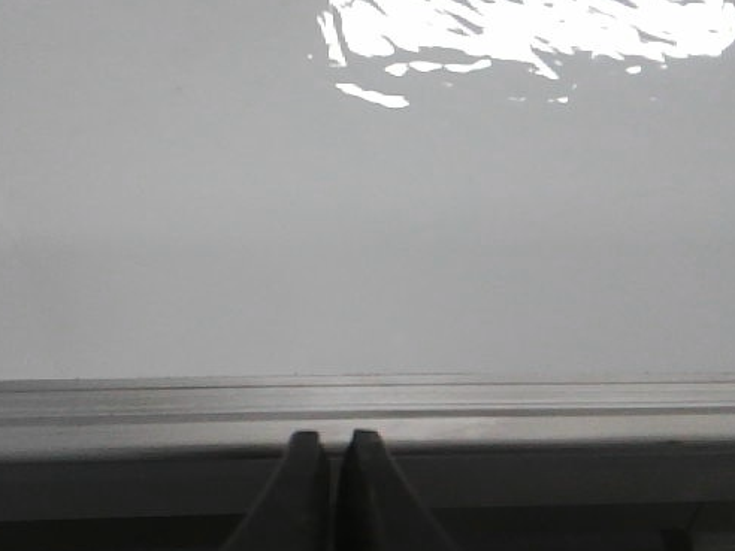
1. Seen from the camera, which is farther off, the point at (x=716, y=61) or the point at (x=132, y=353)?
The point at (x=716, y=61).
2. What depth would a depth sensor at the camera report for the point at (x=537, y=365)? In millimeters, please.
205 millimetres.
3. Check whether the distance from the camera to the point at (x=598, y=75) is below 100 millimetres. Write 1 for yes and 0 for no.
0
4. Estimate, in the real 3D scene, the distance from the point at (x=132, y=353) to the point at (x=79, y=348). In millimeters, please.
13 millimetres.
5. How far into the scene is the point at (x=79, y=348), counting from the camera? In millimeters, please.
190 millimetres.
6. What's the camera's distance to the point at (x=395, y=347)? In millimeters, please.
201 millimetres.
